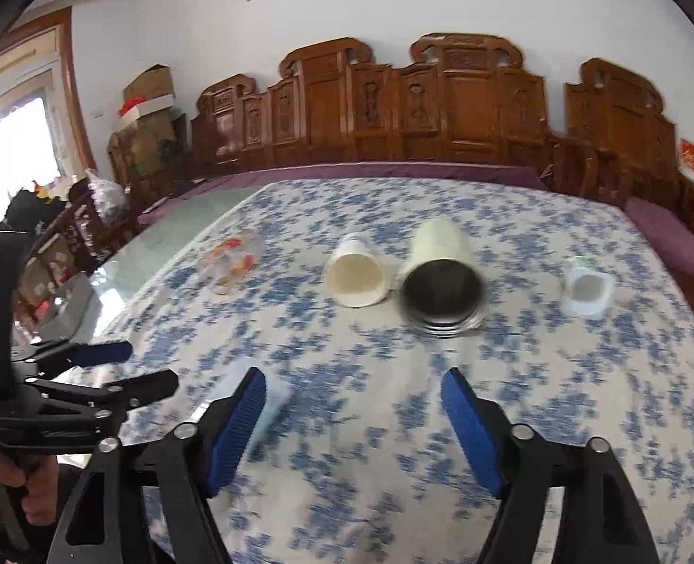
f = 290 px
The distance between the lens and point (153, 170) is 59.7 in.
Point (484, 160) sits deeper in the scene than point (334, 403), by 33.7 in.
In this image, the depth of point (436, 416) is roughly 8.6 in.
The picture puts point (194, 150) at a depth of 67.4 in.
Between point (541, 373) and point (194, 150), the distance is 87.0 in.
